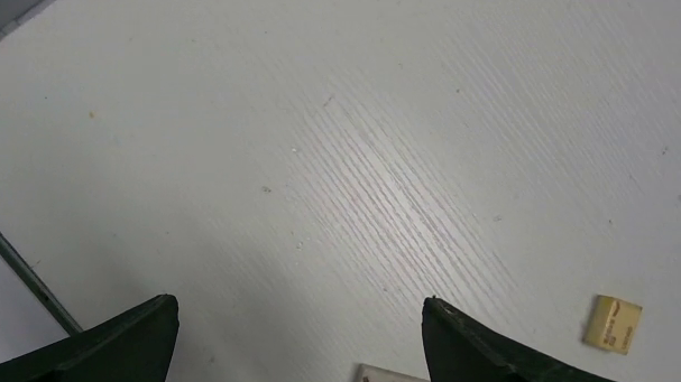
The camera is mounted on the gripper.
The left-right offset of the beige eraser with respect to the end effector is nineteen centimetres to the right.
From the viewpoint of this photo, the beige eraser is twenty-seven centimetres away.
